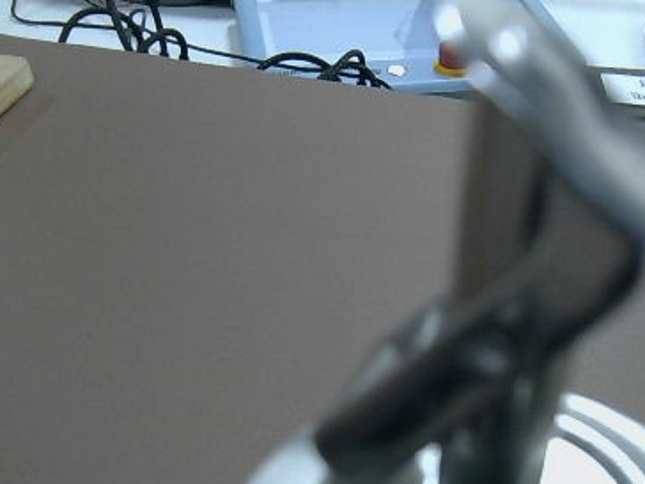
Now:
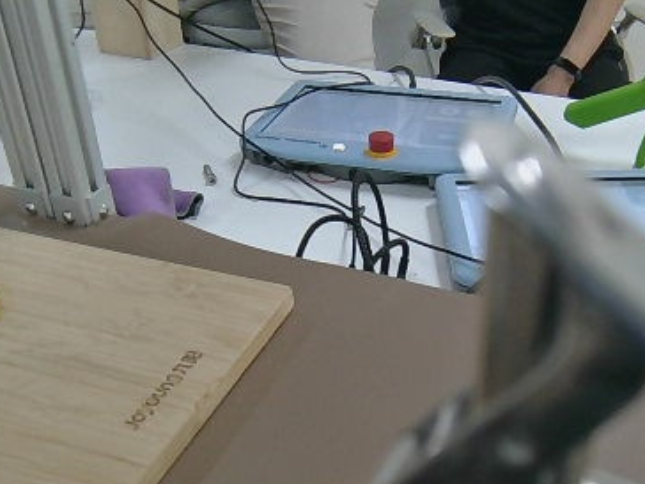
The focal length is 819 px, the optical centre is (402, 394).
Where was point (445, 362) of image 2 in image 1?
[200, 126]
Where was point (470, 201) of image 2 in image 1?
[272, 13]
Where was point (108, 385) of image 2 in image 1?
out of view
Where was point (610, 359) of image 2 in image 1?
on the gripper
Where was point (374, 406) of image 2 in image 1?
[115, 167]
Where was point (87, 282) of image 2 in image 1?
out of view
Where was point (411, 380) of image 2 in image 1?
[161, 143]
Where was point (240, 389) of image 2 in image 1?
out of view
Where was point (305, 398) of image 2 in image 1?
[37, 163]
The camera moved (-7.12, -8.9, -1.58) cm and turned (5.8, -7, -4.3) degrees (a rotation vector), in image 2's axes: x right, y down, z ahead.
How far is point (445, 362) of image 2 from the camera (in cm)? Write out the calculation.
In image 1: (200, 126)
Lens distortion: small
Corrected for the turn = (200, 126) rotated by (-5.8, 7, 4.3) degrees = (324, 210)
Parallax in y = 210 - 362 = -152 px
Pixels from centre = 210 - 394 = -184 px
Depth = (focal length * move down - pixels from centre * move ahead) / parallax = (819 * (-8.9) - (-184) * (-1.58)) / (-152) = (-7289.1 - 290.72) / (-152) = -7579.82 / (-152) = 49.9 cm
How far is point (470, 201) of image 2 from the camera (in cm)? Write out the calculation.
In image 1: (272, 13)
Lens distortion: small
Corrected for the turn = (272, 13) rotated by (-5.8, 7, 4.3) degrees = (401, 108)
Parallax in y = 108 - 201 = -93 px
Pixels from centre = 108 - 394 = -286 px
Depth = (focal length * move down - pixels from centre * move ahead) / parallax = (819 * (-8.9) - (-286) * (-1.58)) / (-93) = (-7289.1 - 451.88) / (-93) = -7740.98 / (-93) = 83.2 cm
